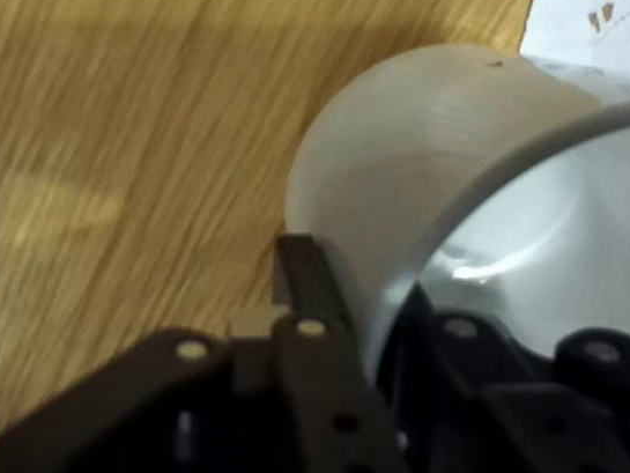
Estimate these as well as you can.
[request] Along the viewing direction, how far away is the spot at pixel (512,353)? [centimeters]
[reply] roughly 12.9 cm
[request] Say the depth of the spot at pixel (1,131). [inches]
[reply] roughly 7.8 in
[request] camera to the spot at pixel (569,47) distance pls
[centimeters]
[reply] roughly 23.0 cm
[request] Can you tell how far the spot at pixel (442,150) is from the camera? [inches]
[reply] roughly 5.5 in
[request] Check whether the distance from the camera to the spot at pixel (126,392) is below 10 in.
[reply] yes
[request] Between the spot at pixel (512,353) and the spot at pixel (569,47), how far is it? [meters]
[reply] roughly 0.126 m
